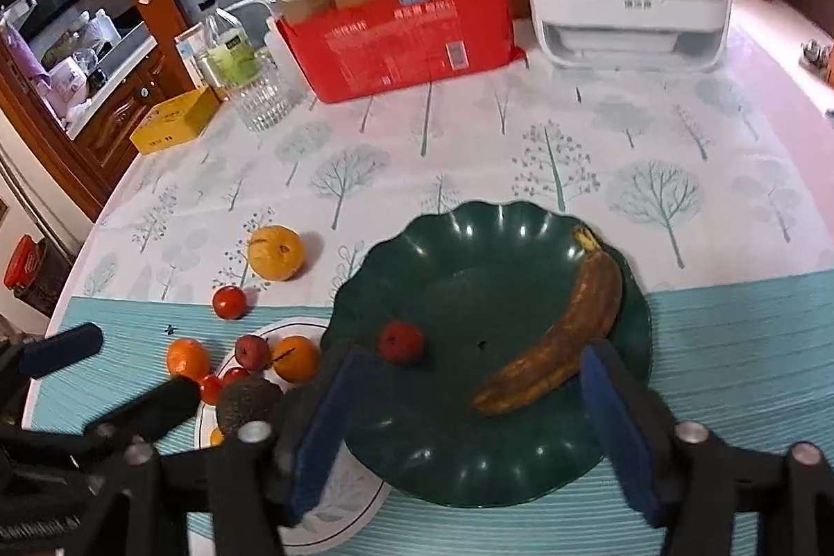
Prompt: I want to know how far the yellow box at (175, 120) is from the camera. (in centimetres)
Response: 58.1 centimetres

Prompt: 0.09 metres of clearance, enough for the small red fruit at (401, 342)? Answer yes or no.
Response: yes

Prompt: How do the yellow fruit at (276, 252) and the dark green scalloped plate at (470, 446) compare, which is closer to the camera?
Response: the dark green scalloped plate

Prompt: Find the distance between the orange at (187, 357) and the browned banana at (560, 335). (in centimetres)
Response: 32.0 centimetres

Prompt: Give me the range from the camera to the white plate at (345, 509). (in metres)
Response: 0.249 metres

